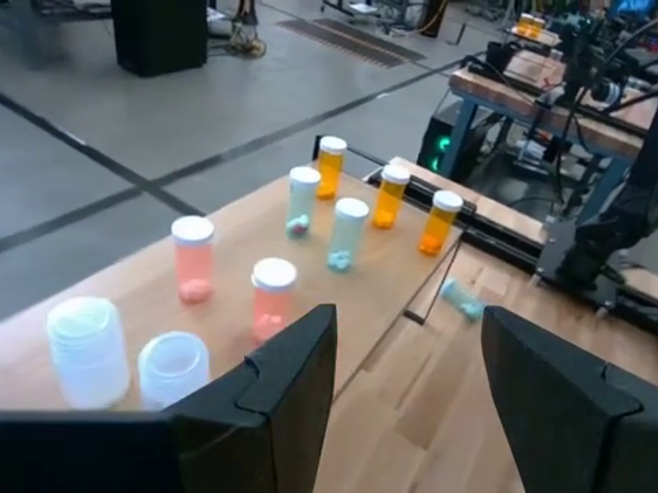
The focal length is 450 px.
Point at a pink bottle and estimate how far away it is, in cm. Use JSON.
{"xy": [192, 228], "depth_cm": 29.1}
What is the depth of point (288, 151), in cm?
266.3
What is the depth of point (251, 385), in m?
0.065
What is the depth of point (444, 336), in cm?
55.7
